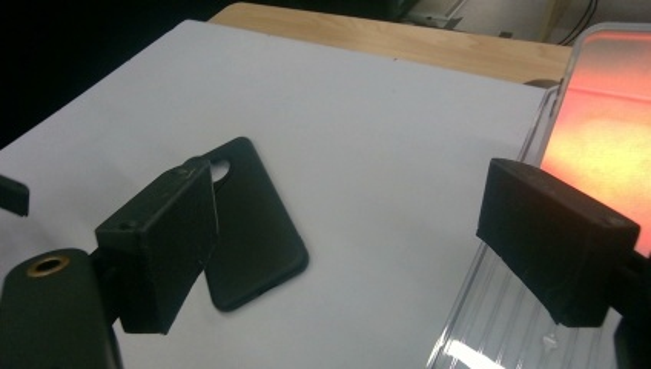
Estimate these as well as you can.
the pink case seen at <607, 116> depth value: 187 mm
the point at <214, 320> distance to camera: 239 mm
the point at <619, 105> camera range: 185 mm
the point at <33, 197> camera range: 367 mm
